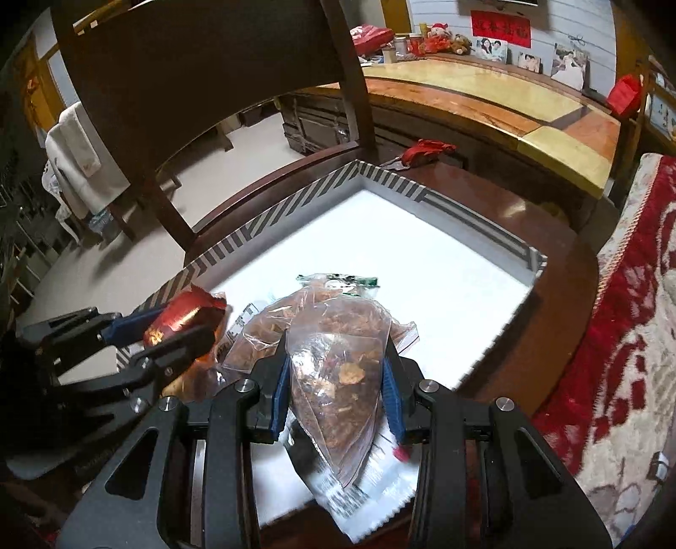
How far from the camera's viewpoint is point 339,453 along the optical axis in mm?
76

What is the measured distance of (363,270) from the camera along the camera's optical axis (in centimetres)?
22.1

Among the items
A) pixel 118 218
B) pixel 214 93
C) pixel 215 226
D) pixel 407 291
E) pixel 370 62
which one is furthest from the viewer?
pixel 118 218

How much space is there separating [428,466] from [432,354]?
4.88 inches

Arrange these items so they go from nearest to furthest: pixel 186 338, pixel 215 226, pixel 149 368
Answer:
1. pixel 149 368
2. pixel 186 338
3. pixel 215 226

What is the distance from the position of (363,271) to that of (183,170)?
6.914 feet

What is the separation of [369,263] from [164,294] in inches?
7.93

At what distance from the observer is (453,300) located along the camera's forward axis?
7.22 inches

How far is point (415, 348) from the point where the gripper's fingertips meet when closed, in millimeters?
69

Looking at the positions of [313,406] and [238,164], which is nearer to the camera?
[313,406]

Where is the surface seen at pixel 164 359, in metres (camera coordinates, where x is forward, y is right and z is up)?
(0.107, -0.086, -0.042)

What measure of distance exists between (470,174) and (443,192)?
0.185 ft

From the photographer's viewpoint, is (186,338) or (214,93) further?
(214,93)

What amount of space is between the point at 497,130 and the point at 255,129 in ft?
6.733

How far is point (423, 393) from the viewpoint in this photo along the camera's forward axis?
7.4 centimetres

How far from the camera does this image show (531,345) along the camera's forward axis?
145mm

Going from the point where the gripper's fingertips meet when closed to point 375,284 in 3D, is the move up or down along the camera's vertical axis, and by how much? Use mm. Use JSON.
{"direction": "up", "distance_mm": 30}

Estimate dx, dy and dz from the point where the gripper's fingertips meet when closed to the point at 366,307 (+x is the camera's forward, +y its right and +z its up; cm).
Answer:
(-1.4, 1.3, 2.3)

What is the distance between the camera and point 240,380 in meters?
0.079

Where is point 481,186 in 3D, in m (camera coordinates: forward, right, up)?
(0.256, 0.170, 0.104)

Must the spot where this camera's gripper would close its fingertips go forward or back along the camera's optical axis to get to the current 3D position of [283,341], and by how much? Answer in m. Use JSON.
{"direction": "back", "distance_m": 0.022}

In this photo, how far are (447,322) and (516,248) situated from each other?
80mm

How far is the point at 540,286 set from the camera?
0.169 metres

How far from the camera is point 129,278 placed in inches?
40.30

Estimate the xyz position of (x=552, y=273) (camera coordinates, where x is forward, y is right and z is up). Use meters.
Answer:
(0.172, 0.194, 0.003)

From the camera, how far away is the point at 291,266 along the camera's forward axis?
0.789 feet

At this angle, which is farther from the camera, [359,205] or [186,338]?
[359,205]
